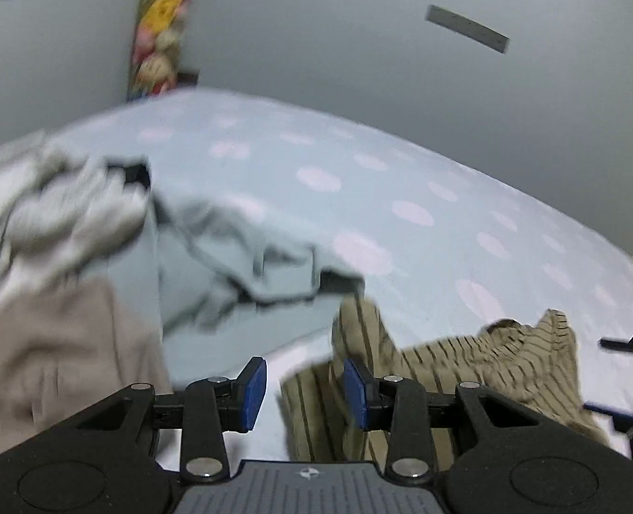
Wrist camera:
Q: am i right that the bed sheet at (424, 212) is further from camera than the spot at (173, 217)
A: Yes
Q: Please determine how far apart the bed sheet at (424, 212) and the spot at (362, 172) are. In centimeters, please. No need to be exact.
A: roughly 14cm
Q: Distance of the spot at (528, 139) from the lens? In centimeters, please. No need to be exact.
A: It's about 138cm away.
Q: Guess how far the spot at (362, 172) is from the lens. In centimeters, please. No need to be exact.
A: I'd say 60cm.
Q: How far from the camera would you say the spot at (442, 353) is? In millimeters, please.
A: It's 250mm away.
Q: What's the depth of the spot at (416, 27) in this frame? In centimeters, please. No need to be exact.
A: It's about 129cm away.
